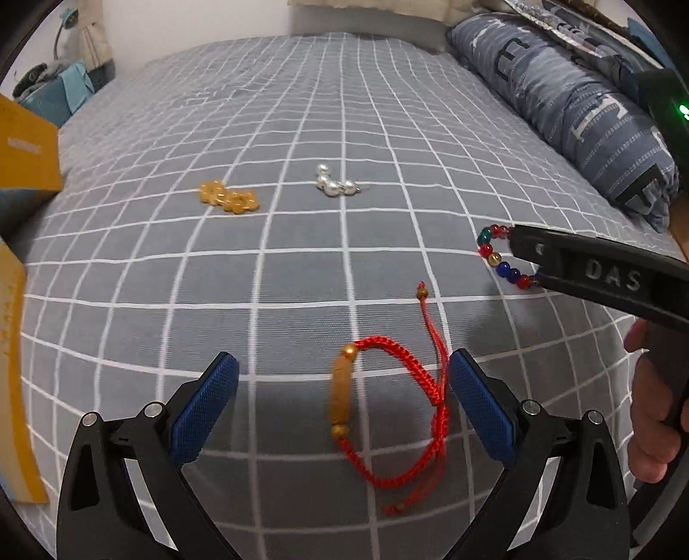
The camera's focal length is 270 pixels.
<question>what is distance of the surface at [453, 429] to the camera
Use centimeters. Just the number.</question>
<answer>10.4</answer>
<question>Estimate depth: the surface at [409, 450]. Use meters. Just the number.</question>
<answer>0.098</answer>
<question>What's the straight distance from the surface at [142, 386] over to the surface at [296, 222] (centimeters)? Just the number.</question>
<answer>13.6</answer>
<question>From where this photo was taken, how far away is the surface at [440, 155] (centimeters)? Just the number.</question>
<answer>24.9</answer>
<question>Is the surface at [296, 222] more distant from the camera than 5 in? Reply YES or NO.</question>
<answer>YES</answer>
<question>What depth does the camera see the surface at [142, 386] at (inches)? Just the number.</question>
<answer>3.9</answer>
